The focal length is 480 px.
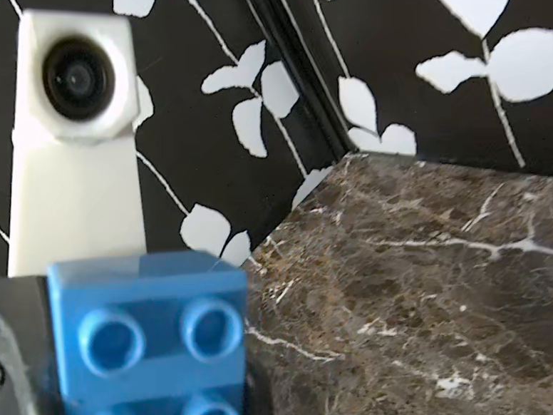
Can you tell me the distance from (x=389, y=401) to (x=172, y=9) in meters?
0.56

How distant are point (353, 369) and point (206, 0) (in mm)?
521

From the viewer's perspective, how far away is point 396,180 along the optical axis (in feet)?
2.42

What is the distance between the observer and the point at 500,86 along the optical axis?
61.9 cm

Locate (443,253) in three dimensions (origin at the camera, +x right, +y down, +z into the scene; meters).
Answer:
(0.179, 0.054, 0.590)

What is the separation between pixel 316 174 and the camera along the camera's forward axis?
2.958 feet

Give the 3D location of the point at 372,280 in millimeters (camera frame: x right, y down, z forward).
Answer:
(110, 87, 613)

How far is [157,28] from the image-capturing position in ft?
2.32

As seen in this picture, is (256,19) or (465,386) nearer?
(465,386)

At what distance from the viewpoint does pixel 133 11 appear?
68.3 cm

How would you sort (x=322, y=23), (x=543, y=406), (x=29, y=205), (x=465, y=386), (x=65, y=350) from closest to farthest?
(x=65, y=350) → (x=29, y=205) → (x=543, y=406) → (x=465, y=386) → (x=322, y=23)

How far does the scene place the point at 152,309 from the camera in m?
0.07

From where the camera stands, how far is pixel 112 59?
5.85 inches

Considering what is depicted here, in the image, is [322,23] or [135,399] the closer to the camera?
[135,399]

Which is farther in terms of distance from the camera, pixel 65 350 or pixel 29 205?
pixel 29 205

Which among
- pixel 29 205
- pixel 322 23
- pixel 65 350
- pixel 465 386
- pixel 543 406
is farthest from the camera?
pixel 322 23

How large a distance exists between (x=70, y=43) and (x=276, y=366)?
19.48 inches

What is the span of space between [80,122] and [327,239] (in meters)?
0.59

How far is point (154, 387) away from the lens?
0.237 ft

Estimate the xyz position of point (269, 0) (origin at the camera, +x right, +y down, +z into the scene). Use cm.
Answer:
(-2.1, -27.5, 78.9)

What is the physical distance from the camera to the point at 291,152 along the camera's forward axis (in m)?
0.86

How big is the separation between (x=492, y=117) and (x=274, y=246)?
311mm

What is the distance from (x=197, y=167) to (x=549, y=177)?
442 millimetres
